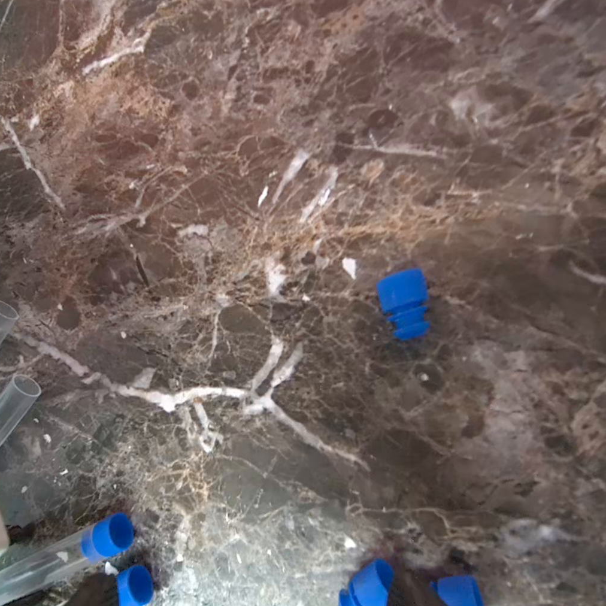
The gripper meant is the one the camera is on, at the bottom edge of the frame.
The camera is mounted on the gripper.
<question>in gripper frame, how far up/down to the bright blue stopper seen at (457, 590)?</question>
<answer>2.3 cm down</answer>
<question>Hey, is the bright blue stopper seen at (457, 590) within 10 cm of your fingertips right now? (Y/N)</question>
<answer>Y</answer>
